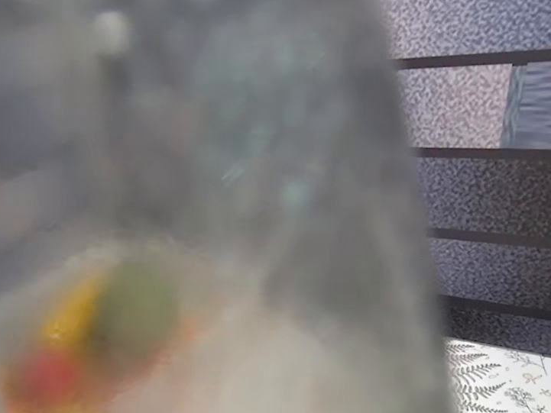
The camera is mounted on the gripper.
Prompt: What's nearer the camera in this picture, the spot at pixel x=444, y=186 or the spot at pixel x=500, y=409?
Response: spot at pixel x=500, y=409

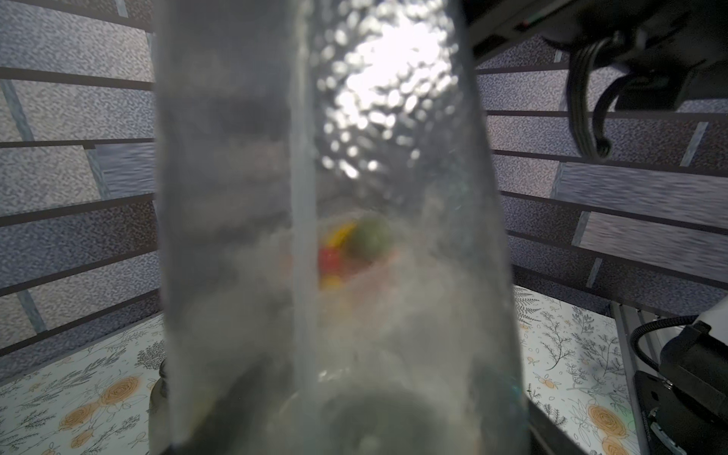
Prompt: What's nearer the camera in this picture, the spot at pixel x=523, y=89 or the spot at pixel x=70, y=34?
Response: spot at pixel x=70, y=34

